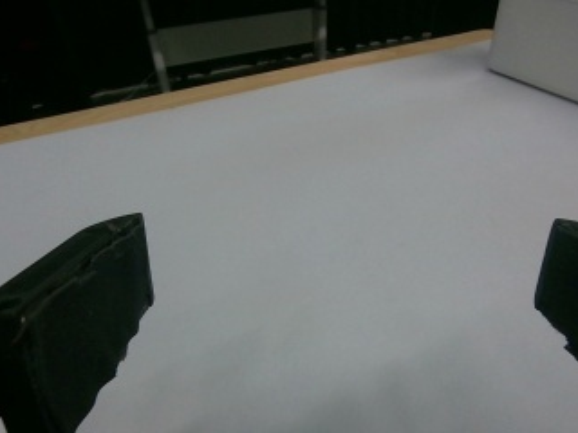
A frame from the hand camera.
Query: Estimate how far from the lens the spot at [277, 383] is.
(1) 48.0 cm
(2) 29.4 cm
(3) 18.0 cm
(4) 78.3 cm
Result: (3)
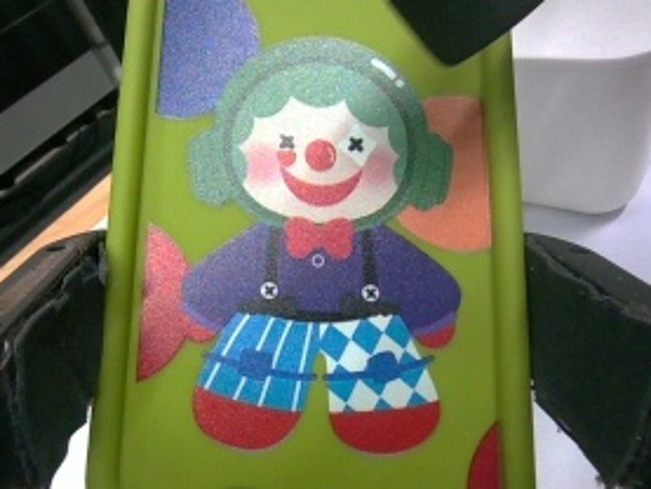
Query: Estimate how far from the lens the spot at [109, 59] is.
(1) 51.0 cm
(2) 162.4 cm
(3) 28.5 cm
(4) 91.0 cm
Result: (2)
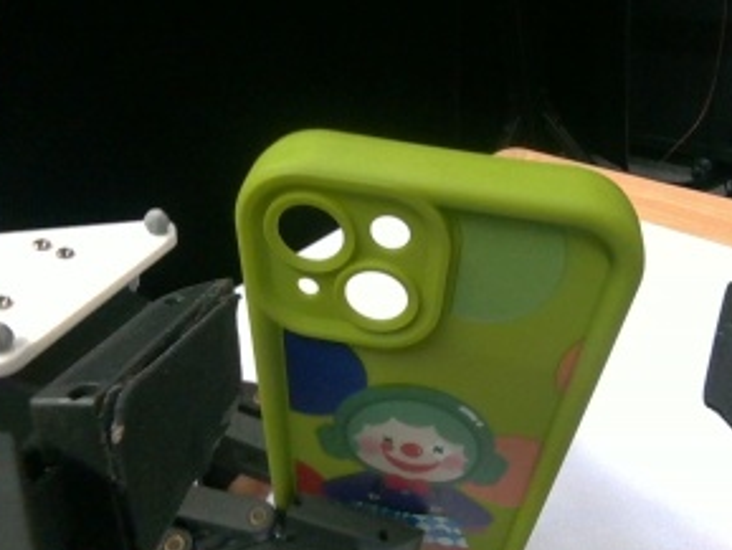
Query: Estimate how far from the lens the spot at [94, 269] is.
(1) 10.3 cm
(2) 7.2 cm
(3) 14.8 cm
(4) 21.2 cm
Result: (3)
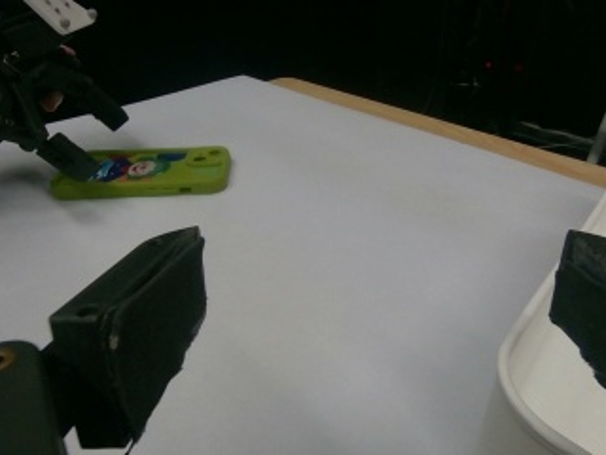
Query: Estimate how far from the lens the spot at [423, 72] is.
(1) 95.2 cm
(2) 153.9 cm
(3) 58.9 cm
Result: (2)
